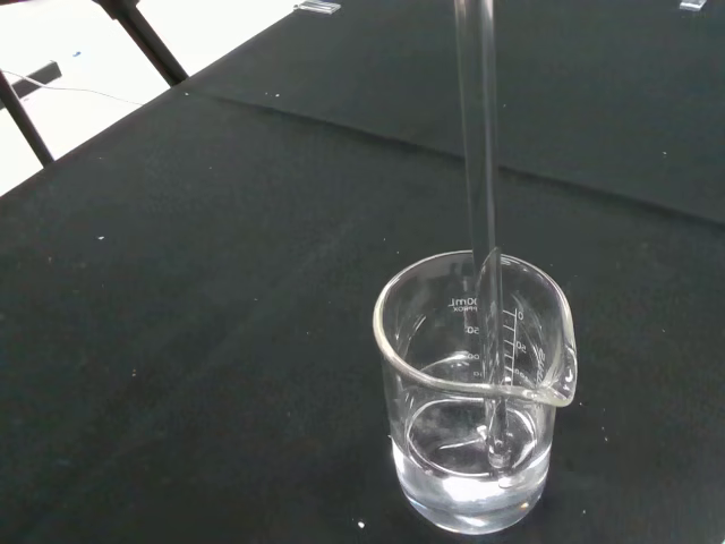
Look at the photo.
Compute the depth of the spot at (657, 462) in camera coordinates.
About 295 mm from the camera.
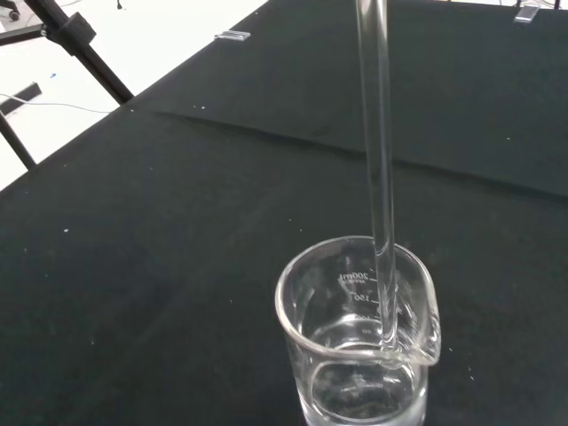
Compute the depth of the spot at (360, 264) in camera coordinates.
About 261 mm from the camera.
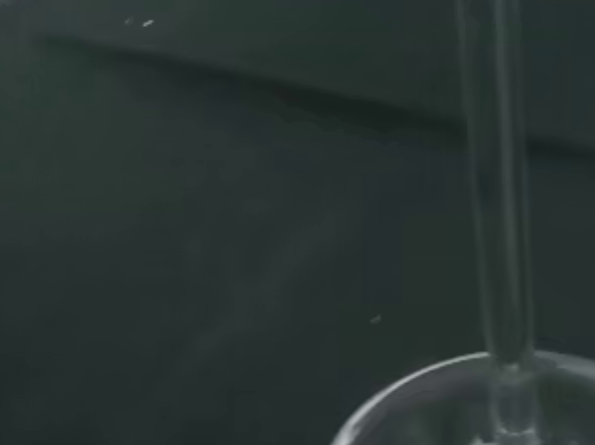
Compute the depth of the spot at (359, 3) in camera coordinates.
About 540 mm from the camera.
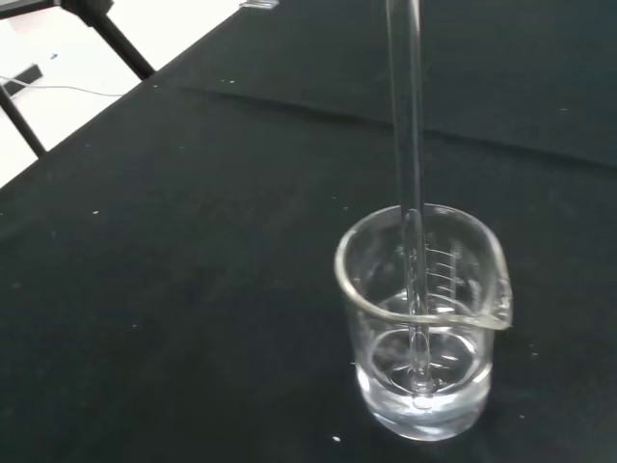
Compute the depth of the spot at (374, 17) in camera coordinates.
About 623 mm from the camera.
